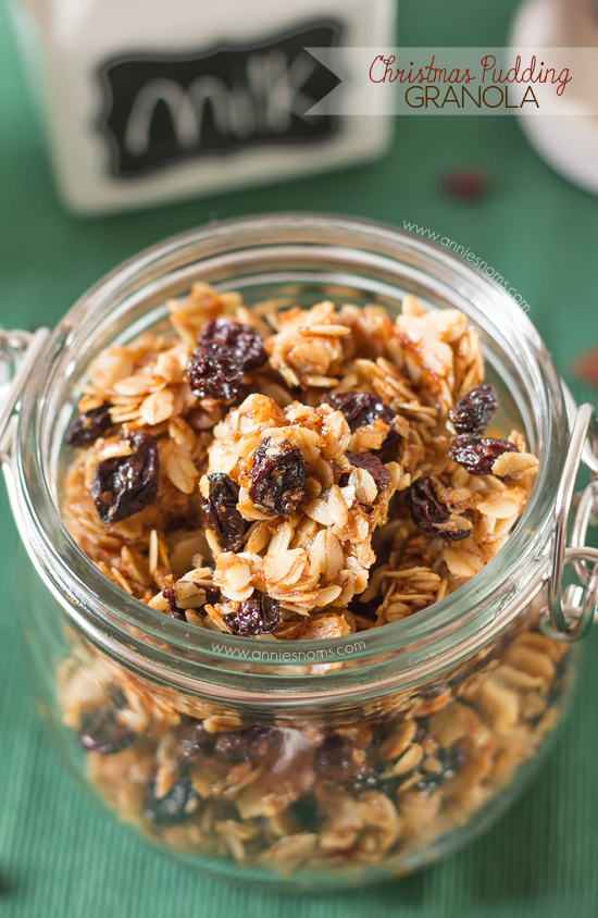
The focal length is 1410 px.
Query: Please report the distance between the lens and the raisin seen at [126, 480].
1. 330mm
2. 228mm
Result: 2.
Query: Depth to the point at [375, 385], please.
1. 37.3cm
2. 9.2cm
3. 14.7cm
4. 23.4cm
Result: 4.
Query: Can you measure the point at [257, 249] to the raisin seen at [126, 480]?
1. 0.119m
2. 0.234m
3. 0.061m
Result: 3.
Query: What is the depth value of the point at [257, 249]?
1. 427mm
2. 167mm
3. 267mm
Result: 3.
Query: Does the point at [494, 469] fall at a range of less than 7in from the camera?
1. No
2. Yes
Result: 1.
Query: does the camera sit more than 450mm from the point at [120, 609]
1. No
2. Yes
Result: 1.
